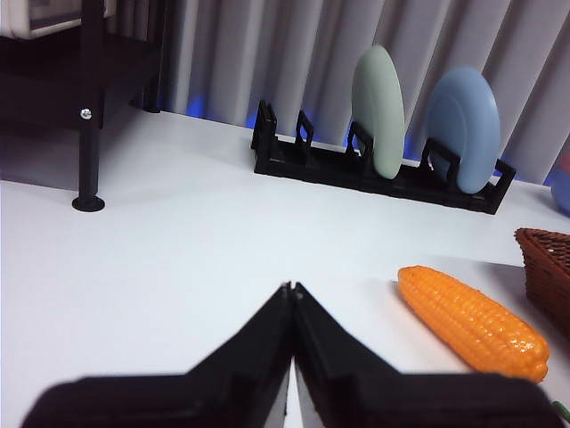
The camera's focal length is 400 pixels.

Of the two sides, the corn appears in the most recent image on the right.
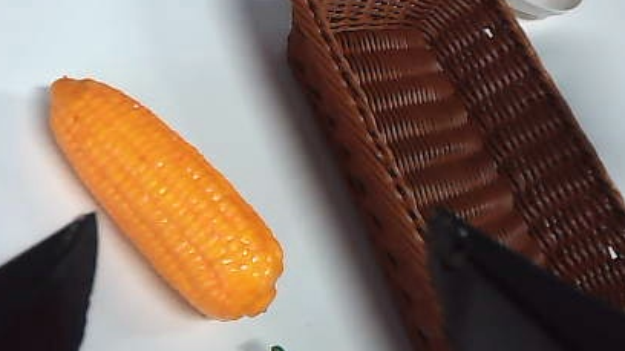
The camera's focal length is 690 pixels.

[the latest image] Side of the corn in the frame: left.
